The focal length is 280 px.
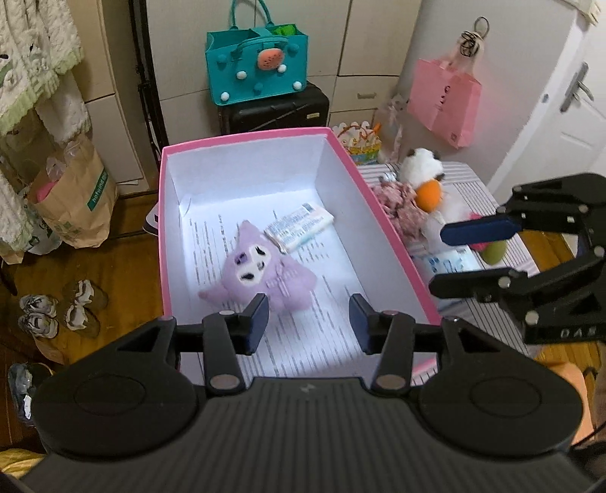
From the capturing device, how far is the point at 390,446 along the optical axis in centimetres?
4.1

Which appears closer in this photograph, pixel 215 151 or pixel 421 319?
pixel 421 319

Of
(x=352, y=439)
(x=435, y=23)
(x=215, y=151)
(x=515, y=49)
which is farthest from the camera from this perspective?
(x=435, y=23)

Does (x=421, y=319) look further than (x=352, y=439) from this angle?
Yes

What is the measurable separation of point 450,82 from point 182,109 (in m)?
0.979

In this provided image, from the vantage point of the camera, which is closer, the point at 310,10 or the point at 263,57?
the point at 263,57

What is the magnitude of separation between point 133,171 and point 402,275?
4.116 feet

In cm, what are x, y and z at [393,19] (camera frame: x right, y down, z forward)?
(35.9, -87.5, 87.1)

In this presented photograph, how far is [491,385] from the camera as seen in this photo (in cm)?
5.1

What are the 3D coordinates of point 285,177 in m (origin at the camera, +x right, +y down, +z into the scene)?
(-0.028, -0.077, 0.383)

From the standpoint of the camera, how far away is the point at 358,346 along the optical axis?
288mm

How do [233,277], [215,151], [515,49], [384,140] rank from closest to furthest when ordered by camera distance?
[233,277] → [215,151] → [515,49] → [384,140]

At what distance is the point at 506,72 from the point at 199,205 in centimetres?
98.1

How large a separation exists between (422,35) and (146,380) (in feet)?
4.503

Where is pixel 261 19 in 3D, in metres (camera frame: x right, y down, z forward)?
(-0.144, -0.700, 0.728)

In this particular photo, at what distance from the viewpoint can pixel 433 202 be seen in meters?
0.378

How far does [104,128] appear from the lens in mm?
869

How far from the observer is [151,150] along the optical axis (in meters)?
1.160

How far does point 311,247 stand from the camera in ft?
1.185

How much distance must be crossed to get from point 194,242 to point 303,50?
0.679m

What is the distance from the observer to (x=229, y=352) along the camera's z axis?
2.91 inches

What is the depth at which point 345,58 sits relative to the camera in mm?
982

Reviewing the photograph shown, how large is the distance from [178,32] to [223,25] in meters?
0.144
